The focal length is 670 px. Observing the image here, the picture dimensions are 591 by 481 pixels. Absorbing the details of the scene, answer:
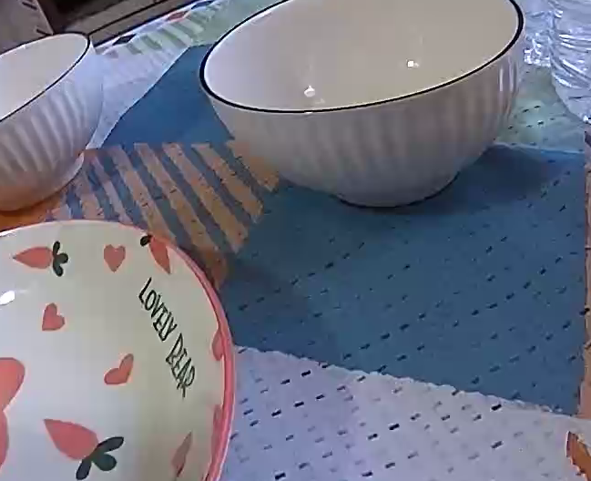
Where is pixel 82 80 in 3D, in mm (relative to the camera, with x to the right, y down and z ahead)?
(-98, -79, 309)

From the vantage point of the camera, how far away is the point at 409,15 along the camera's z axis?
0.895 feet

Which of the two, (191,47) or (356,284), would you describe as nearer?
(356,284)

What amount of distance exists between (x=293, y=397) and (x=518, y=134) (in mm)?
150

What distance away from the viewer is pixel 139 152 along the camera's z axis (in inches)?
13.53

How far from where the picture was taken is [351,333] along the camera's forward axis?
0.211m

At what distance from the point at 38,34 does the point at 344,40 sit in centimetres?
101.1

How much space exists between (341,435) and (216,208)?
0.428ft

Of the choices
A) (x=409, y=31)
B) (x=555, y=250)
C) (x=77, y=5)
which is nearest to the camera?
(x=555, y=250)

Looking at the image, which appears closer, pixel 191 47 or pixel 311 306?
pixel 311 306

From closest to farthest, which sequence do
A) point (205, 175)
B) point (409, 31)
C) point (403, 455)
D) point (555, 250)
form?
point (403, 455)
point (555, 250)
point (409, 31)
point (205, 175)

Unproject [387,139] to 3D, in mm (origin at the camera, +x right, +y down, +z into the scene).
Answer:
(28, -31, 205)

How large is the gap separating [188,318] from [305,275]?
57 mm

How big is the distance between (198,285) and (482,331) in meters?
0.085

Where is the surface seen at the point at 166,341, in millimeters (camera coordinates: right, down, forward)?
(-39, 30, 202)

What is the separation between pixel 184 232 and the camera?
276 millimetres

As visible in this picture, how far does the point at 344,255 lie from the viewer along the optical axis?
0.240 meters

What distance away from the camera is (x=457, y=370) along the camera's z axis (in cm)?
18.9

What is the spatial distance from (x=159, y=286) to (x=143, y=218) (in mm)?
92

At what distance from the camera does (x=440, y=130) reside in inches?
8.08

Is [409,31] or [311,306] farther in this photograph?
[409,31]

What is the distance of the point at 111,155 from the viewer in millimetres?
349

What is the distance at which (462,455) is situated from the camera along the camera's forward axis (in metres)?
0.167
